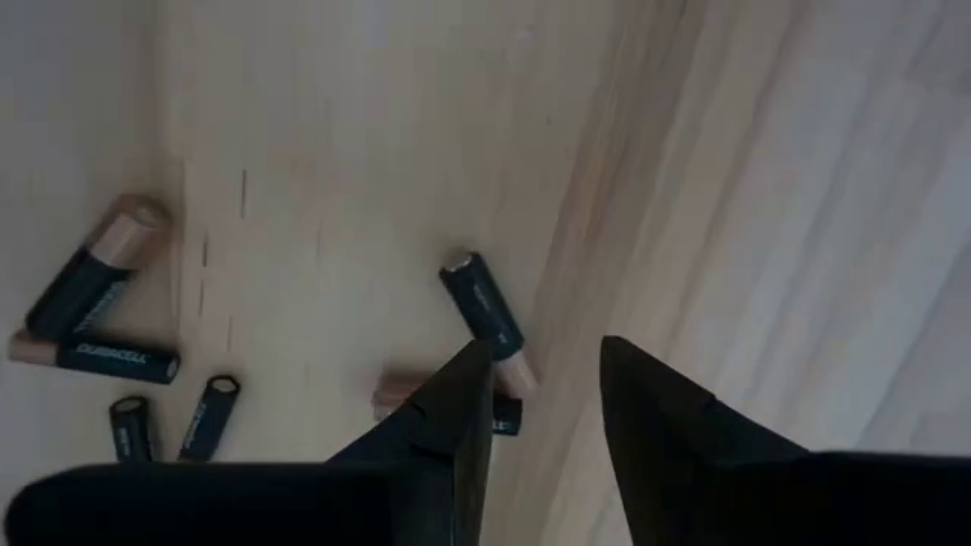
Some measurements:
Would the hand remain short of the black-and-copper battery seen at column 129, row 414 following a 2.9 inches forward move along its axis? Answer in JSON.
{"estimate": false}
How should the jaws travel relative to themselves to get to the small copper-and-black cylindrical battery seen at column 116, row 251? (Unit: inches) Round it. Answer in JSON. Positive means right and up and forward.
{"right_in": -5, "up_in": 1, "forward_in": 1}
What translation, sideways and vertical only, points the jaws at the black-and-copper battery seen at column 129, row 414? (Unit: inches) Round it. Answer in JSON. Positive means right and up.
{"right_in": -5, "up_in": -2}
